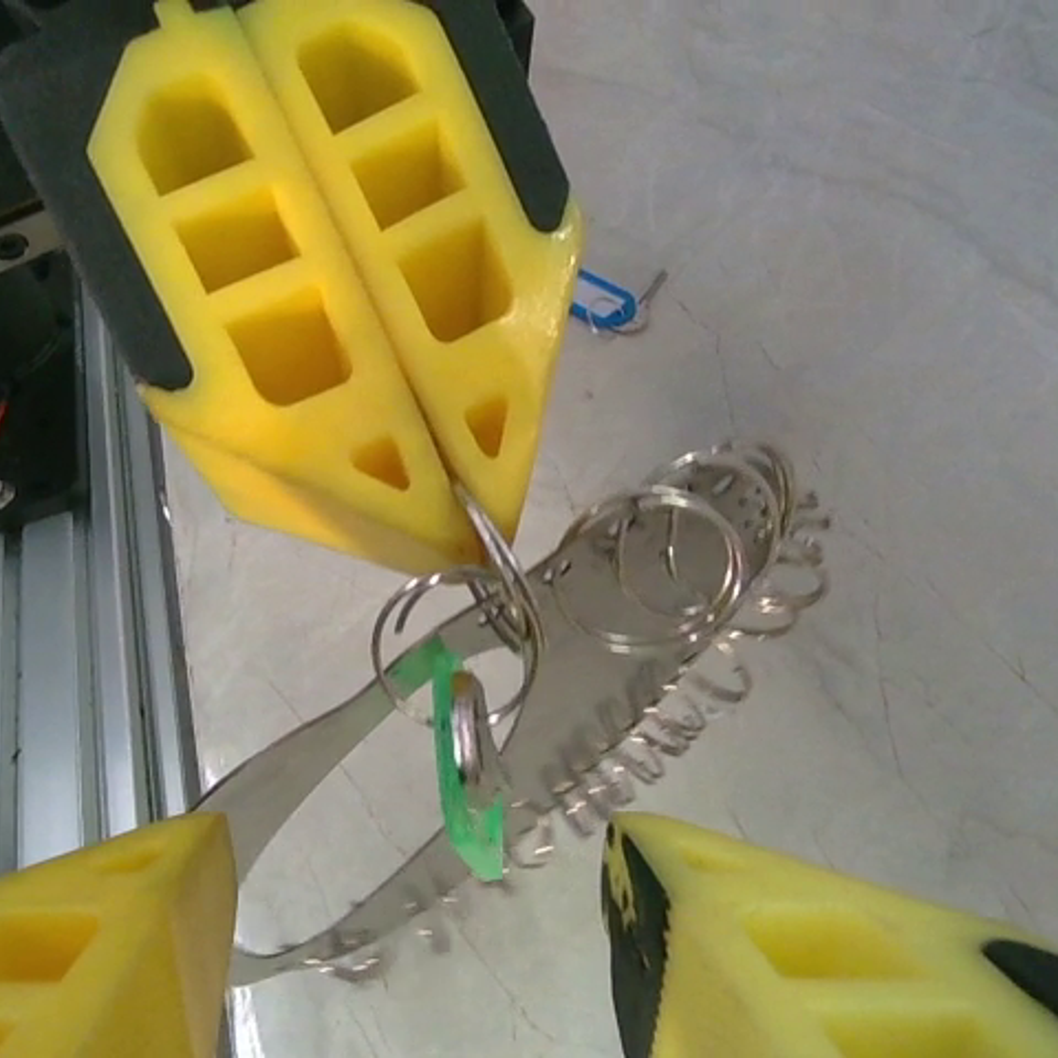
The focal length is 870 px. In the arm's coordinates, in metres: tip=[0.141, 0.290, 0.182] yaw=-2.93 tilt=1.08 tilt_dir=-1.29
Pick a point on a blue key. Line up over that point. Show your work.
Blue key: at (602, 298)
Where the gripper would land: (495, 1025)
Gap right in the picture ≈ 0.063 m
Gap up in the picture ≈ 0.273 m
Picture right, in the arm's axes = (cos(yaw), sin(yaw)) = (cos(-2.93), sin(-2.93)) = (-0.978, -0.210)
Picture up, in the arm's axes = (-sin(yaw), cos(yaw)) = (0.210, -0.978)
Move = gap right × picture right + gap up × picture up = 0.063 × (-0.978, -0.210) + 0.273 × (0.210, -0.978) = (-0.004, -0.280) m
Goal = tip + move = (0.141, 0.290) + (-0.004, -0.280) = (0.137, 0.010) m
Distance to move = √((-0.004)² + (-0.280)²) = 0.280 m
Lined up already (within 0.02 m)? 0.280 ≥ 0.02, so no
